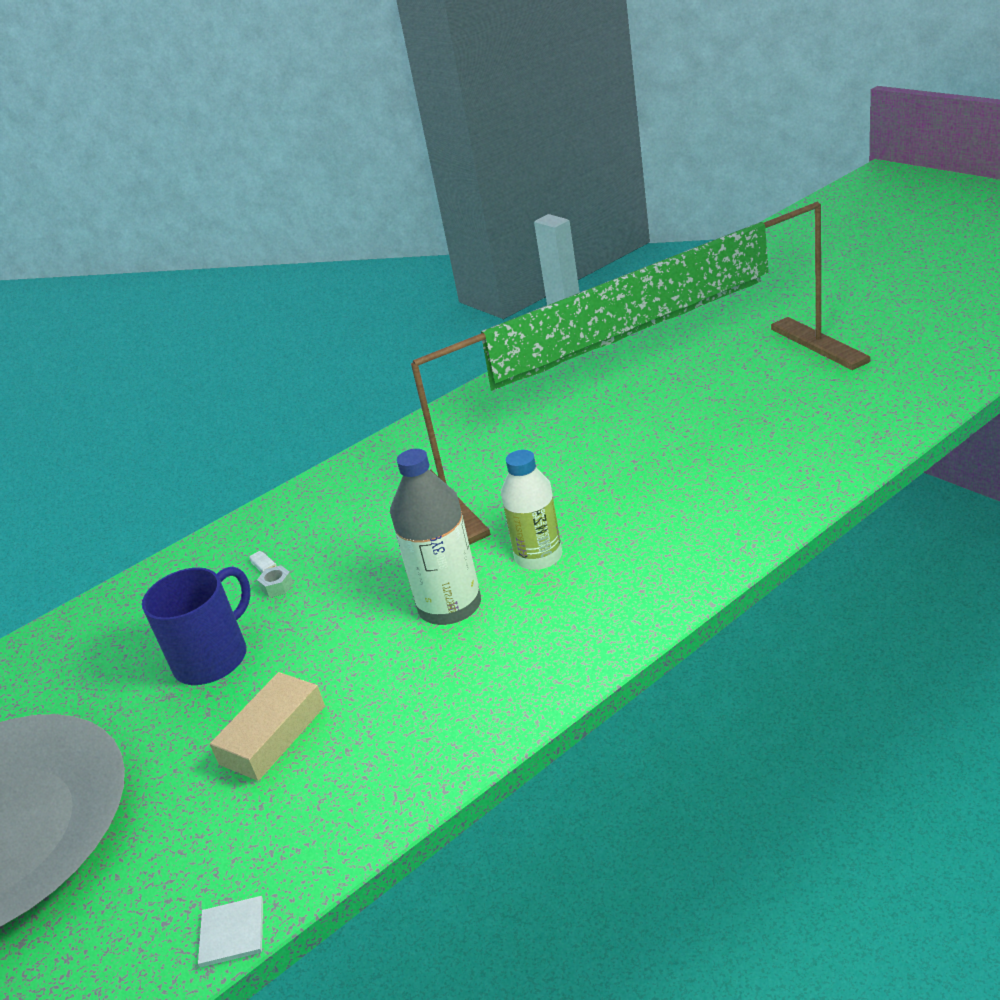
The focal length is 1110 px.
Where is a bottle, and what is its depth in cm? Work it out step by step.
Position in the image: (433, 543)
Endpoints: (399, 544), (464, 528)
Size in pixels = √((464 − 399)² + (544 − 528)²) = 67 px
Real size ≈ 6.6 cm
Depth = focal length × real size / size in pixels = 1110 × 6.6 / 67 = 109.3 cm
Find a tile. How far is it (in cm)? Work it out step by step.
Position in the image: (231, 931)
Endpoints: (200, 938), (262, 923)
Size in pixels = √((262 − 200)² + (938 − 923)²) = 64 px
Real size ≈ 5.1 cm
Depth = focal length × real size / size in pixels = 1110 × 5.1 / 64 = 88.5 cm
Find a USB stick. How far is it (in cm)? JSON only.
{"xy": [261, 561], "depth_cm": 128.6}
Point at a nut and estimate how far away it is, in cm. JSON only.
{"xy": [275, 581], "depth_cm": 123.6}
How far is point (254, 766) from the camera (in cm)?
101.0
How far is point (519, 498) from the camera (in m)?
1.152
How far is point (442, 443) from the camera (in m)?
1.449
